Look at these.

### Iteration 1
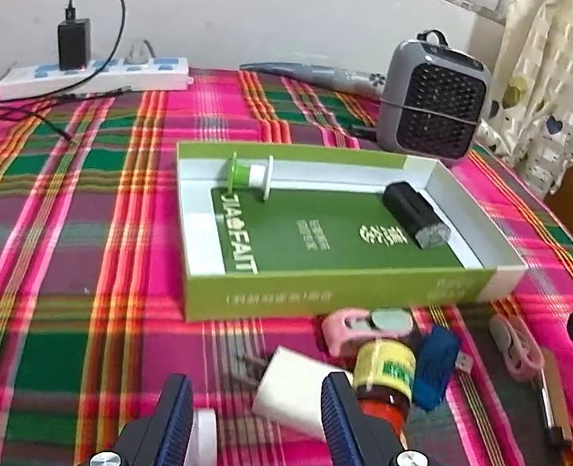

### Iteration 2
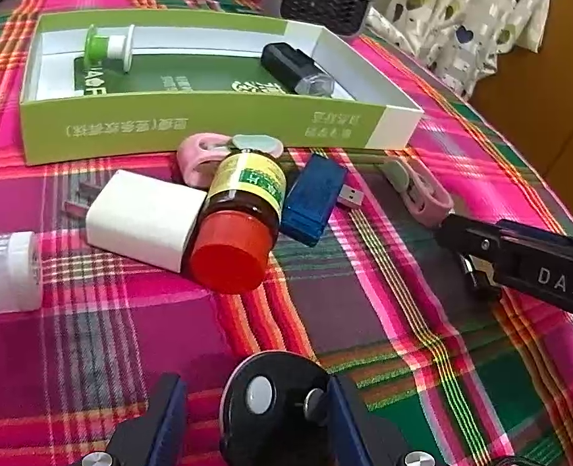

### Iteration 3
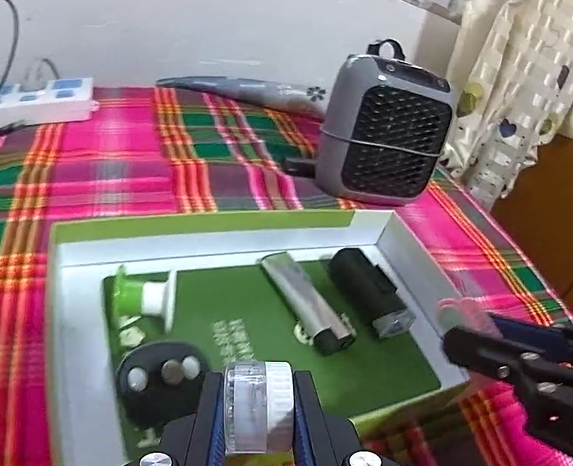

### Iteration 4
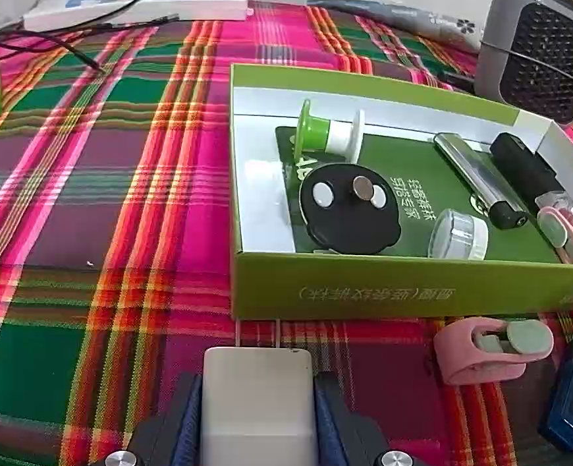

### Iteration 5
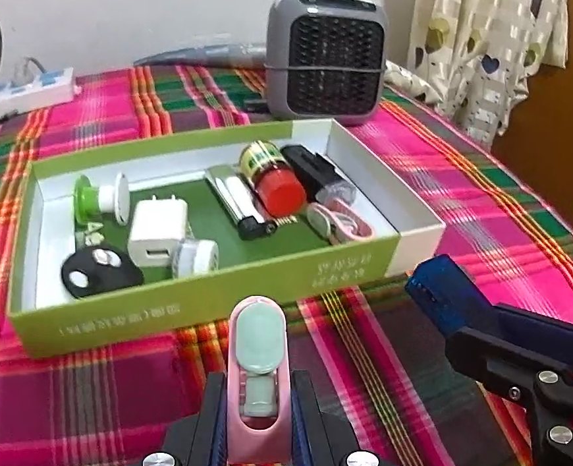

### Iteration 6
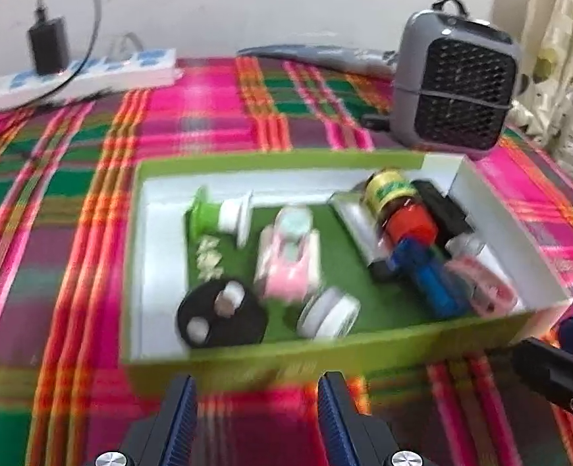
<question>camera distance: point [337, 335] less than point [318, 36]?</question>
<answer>Yes.</answer>
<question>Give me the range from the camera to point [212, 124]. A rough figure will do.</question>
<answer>Somewhere near 35 centimeters.</answer>
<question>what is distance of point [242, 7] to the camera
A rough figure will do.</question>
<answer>That's 58 centimeters.</answer>
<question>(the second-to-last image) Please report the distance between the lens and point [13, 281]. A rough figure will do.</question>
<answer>It's about 16 centimeters away.</answer>
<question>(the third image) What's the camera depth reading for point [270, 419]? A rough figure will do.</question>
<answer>It's 10 centimeters away.</answer>
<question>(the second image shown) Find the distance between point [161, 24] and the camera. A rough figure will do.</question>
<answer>That's 27 centimeters.</answer>
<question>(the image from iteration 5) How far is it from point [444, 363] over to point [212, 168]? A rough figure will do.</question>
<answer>They're about 20 centimeters apart.</answer>
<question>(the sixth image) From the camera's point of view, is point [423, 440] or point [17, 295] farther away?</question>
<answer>Point [17, 295] is deeper.</answer>
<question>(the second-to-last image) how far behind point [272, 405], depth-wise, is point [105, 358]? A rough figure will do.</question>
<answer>Just about 7 centimeters.</answer>
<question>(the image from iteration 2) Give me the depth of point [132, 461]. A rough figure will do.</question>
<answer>That's 7 centimeters.</answer>
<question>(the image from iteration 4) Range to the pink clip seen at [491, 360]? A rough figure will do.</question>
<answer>The pink clip seen at [491, 360] sits about 12 centimeters away.</answer>
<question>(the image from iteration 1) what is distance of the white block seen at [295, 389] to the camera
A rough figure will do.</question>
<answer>That's 17 centimeters.</answer>
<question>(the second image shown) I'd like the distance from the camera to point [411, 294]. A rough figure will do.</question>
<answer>Somewhere near 18 centimeters.</answer>
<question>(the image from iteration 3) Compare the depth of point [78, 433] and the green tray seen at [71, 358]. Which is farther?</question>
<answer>It would be the green tray seen at [71, 358].</answer>
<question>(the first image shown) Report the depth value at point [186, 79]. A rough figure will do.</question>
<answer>I'd say 47 centimeters.</answer>
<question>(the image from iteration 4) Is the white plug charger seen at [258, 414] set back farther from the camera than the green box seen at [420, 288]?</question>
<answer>No.</answer>
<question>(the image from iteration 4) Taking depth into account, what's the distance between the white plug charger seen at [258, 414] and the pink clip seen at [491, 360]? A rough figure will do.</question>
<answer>It's about 8 centimeters.</answer>
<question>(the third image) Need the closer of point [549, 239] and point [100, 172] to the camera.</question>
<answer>That's point [100, 172].</answer>
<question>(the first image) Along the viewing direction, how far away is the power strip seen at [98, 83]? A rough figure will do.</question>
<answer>Somewhere near 44 centimeters.</answer>
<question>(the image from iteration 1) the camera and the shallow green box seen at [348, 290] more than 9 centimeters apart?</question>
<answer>Yes.</answer>
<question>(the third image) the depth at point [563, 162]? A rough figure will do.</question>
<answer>87 centimeters.</answer>
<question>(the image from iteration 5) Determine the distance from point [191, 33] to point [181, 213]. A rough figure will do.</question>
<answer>I'd say 54 centimeters.</answer>
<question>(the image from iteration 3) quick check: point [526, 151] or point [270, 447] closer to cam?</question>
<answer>Point [270, 447] is in front.</answer>
